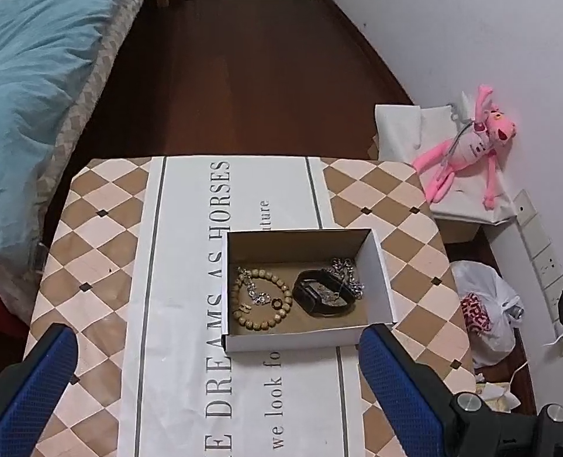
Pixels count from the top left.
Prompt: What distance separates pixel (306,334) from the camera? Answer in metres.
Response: Roughly 0.343 metres.

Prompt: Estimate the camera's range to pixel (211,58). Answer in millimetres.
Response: Roughly 1541 millimetres.

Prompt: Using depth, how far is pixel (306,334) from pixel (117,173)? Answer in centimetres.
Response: Roughly 37.8 centimetres.

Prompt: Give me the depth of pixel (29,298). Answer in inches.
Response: Roughly 18.4 inches.

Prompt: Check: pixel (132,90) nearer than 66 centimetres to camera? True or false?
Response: False.

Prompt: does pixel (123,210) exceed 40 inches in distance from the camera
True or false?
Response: False.

